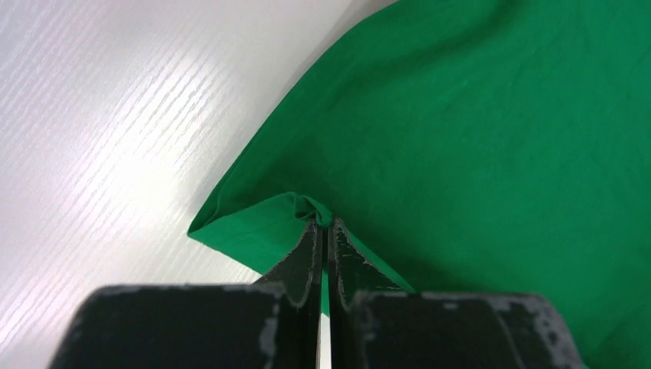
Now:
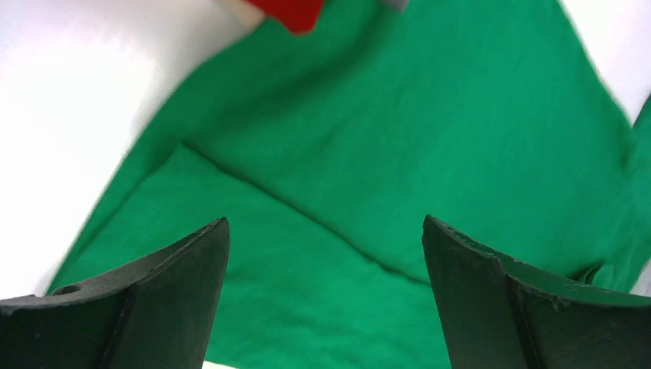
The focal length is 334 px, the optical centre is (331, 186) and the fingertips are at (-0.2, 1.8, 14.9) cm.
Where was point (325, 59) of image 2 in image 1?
[462, 30]
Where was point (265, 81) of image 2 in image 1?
[407, 42]
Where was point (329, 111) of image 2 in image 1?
[457, 78]
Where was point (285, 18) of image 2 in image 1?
out of view
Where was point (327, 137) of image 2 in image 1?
[450, 103]
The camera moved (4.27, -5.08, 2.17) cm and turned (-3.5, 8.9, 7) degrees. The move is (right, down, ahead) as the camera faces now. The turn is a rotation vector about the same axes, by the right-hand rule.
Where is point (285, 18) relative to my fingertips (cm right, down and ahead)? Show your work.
Same point in image 1: out of view, so can't triangulate
Estimated depth ≈ 14.2 cm
Right of the camera = (x - centre x) × depth / focal length = (285 - 331) × 14.2 / 334 = -2.0 cm
Down from the camera = (y - centre y) × depth / focal length = (18 - 186) × 14.2 / 334 = -7.1 cm
Offset = (right, down, depth) - fingertips = (-2.0, -7.1, 14.2) - (-0.2, 1.8, 14.9) = (-1.8, -8.9, -0.7) cm
Is that point where the fingertips would close? no
